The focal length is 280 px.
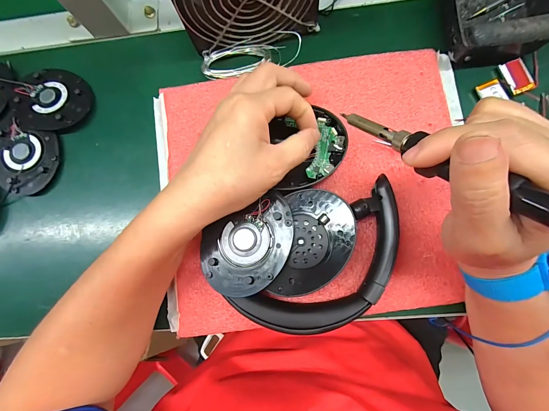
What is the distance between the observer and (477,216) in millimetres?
120

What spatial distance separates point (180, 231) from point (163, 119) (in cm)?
14.8

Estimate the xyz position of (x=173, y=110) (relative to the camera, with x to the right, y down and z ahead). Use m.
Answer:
(-0.098, -0.092, 0.268)

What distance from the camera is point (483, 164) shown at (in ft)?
0.36

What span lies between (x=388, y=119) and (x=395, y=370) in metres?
0.25

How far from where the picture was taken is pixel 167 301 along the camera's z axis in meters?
0.25

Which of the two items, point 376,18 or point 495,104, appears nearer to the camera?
point 495,104

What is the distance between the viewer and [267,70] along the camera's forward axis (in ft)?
0.69

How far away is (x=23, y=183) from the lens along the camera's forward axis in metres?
0.27

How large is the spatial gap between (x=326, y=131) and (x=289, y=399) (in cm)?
21.3

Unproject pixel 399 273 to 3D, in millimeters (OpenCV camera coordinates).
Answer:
(105, 57, 232)

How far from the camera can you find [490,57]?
0.26m

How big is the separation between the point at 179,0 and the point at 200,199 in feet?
0.53

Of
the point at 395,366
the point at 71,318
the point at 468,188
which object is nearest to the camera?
the point at 468,188

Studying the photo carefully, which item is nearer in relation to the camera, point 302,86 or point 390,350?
point 302,86

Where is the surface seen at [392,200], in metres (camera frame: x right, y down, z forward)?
(0.092, -0.004, 0.217)

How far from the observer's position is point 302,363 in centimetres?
27.5

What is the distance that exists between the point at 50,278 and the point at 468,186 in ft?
1.13

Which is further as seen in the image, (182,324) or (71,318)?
(182,324)

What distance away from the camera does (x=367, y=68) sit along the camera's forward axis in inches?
10.17

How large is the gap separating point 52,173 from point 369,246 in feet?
1.02

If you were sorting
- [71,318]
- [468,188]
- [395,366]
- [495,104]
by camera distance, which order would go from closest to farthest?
[468,188] < [495,104] < [71,318] < [395,366]

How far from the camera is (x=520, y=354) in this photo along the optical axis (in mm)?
186
